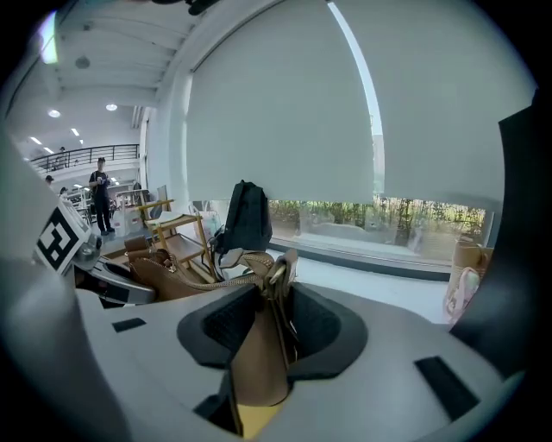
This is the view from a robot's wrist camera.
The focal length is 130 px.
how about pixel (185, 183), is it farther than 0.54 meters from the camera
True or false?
True.
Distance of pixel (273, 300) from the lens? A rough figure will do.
0.09 meters.
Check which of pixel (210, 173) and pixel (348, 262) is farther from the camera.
Pixel (210, 173).
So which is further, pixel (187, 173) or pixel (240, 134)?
Pixel (187, 173).
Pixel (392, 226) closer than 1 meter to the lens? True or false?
True.
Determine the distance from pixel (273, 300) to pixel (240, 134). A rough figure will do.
0.96 meters.
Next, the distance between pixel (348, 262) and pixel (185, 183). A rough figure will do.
1.74 meters.
